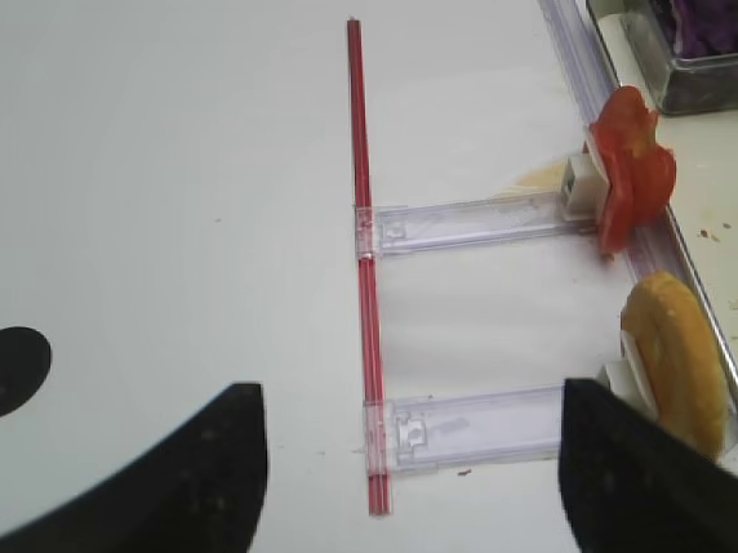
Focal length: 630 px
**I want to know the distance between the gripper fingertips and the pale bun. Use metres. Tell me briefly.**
Measured at the fingertips, my distance to the pale bun is 0.178 m.

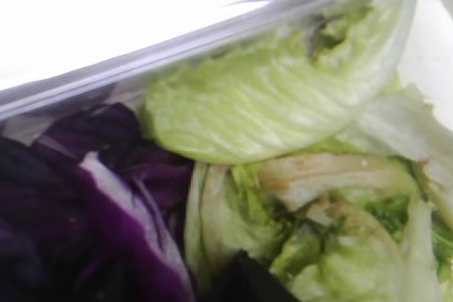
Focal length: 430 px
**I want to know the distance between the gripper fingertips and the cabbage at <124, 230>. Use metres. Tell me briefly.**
Measured at the fingertips, my distance to the cabbage at <124, 230> is 0.025 m.

